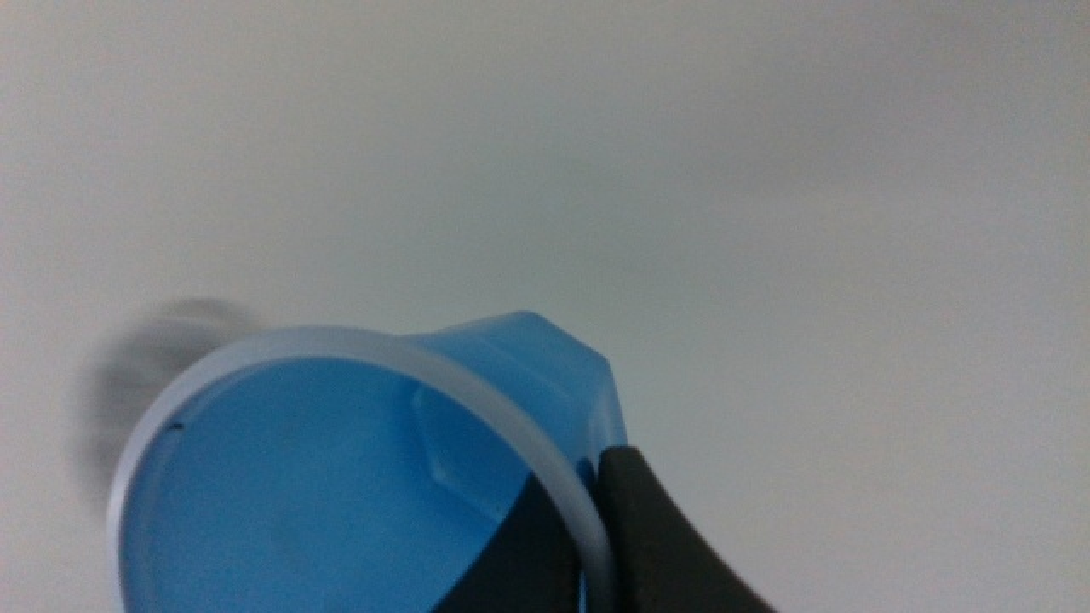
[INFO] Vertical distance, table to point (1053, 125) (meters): 0.000
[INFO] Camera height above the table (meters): 0.266
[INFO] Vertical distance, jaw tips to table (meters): 0.146
